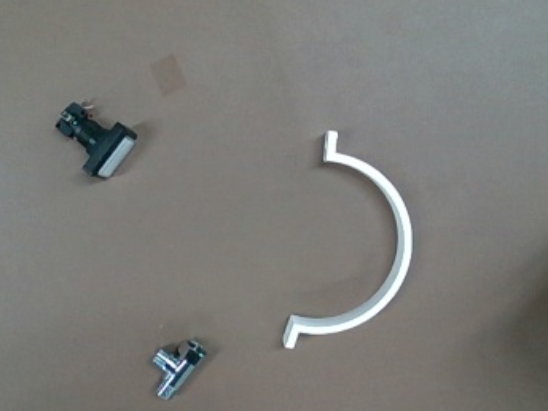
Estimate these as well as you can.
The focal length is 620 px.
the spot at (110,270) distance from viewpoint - 21.7 inches
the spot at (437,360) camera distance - 22.5 inches
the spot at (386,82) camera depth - 21.9 inches
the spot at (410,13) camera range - 21.9 inches
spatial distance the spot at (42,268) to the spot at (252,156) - 8.5 inches
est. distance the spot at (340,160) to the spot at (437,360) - 8.2 inches
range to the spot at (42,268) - 21.6 inches
